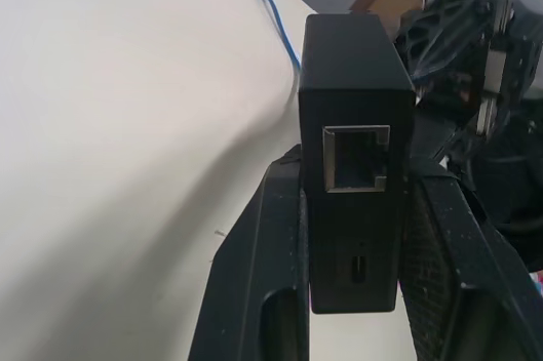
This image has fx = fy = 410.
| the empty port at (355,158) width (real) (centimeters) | 1.2 |
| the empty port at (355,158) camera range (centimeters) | 7.4 |
